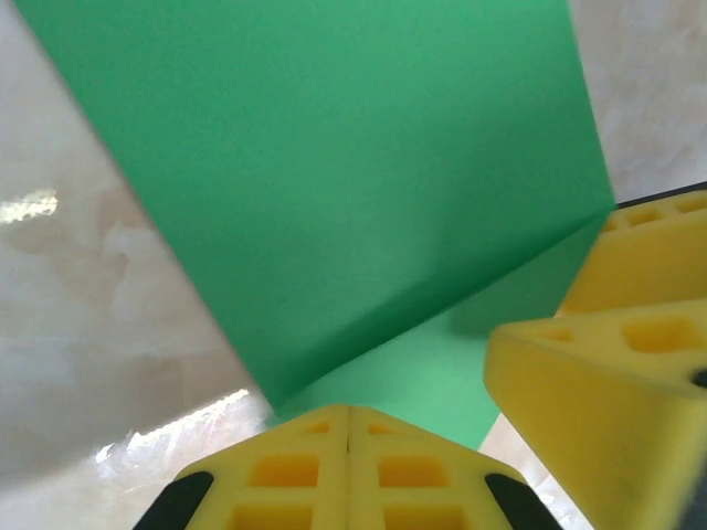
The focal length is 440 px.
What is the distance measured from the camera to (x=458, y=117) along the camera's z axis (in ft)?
0.347

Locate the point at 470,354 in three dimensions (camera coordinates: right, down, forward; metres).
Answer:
(0.032, 0.022, 0.112)

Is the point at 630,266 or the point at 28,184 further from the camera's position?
the point at 630,266

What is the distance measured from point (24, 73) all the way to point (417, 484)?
9.7 centimetres

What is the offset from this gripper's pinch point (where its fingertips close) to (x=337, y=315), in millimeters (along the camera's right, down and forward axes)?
(-3, -23, 16)

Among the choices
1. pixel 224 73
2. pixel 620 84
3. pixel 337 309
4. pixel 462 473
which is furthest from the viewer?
pixel 620 84

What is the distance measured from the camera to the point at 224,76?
3.45 inches

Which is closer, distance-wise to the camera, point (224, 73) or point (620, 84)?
point (224, 73)

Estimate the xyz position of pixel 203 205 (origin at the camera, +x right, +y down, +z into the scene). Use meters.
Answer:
(-0.030, -0.013, 0.092)

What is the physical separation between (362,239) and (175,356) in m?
0.051

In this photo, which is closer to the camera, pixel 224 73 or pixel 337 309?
pixel 224 73

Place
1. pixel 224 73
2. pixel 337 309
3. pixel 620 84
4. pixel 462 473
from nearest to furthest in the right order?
1. pixel 462 473
2. pixel 224 73
3. pixel 337 309
4. pixel 620 84

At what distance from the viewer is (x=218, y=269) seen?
97 millimetres

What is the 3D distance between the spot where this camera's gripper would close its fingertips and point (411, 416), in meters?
0.026

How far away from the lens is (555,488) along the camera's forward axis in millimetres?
174

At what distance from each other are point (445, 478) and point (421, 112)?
0.260ft

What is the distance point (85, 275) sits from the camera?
0.086m

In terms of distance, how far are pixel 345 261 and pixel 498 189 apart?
0.043 m

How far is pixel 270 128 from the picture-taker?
9.3 cm

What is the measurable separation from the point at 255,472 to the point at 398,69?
3.47 inches

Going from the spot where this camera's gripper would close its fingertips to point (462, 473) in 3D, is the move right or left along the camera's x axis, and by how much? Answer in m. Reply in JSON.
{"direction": "right", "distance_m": 0.016}

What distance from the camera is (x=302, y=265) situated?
10.3 centimetres

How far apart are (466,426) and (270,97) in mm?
95

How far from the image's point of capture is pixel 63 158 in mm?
79

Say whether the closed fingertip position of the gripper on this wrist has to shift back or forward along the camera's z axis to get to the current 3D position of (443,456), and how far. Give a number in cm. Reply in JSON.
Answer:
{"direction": "back", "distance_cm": 2.4}

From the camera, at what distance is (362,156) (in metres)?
0.102

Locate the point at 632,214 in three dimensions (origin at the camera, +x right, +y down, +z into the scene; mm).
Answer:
(66, -13, 100)
